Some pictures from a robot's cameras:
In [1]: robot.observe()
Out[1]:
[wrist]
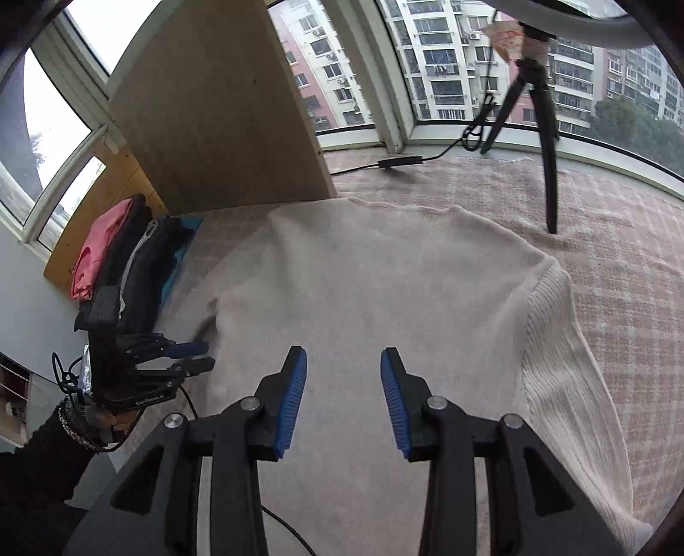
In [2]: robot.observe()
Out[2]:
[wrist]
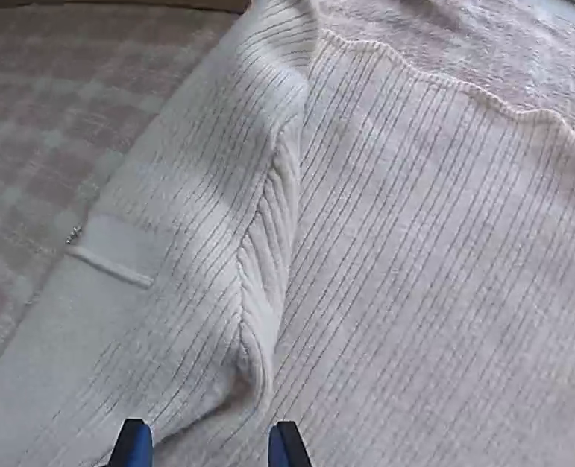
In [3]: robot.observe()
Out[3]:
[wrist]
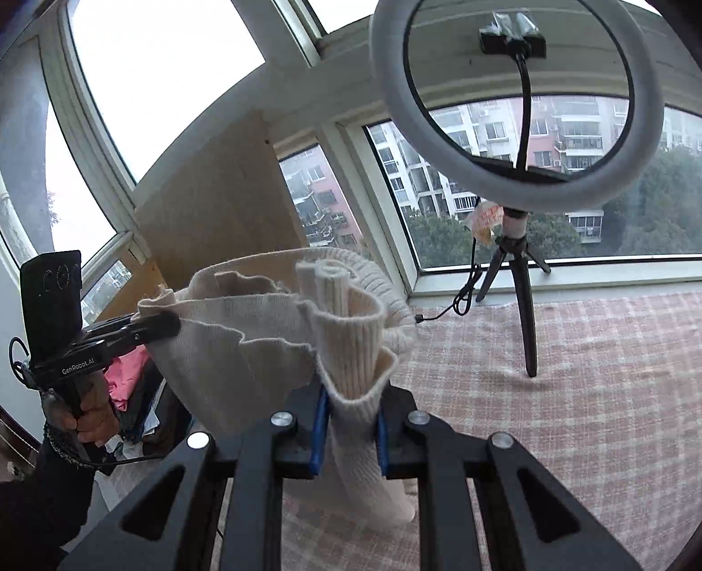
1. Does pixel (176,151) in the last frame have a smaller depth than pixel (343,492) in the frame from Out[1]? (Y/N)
N
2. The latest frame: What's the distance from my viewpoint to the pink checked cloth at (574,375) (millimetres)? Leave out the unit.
262
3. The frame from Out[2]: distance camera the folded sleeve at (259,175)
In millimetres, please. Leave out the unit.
172
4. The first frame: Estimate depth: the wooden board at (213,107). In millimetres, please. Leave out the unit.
298
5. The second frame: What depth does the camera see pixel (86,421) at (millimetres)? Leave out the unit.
139
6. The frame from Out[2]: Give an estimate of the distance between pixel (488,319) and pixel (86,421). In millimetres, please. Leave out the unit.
155
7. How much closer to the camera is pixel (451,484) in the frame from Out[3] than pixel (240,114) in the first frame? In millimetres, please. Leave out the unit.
248
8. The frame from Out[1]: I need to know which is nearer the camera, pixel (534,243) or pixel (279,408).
pixel (279,408)
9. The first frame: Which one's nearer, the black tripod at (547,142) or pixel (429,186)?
black tripod at (547,142)
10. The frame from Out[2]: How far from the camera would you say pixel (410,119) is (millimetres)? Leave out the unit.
212
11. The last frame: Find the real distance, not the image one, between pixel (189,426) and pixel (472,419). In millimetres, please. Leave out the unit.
529
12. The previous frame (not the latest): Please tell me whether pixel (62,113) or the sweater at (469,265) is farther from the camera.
pixel (62,113)
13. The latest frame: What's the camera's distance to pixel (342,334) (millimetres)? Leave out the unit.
94
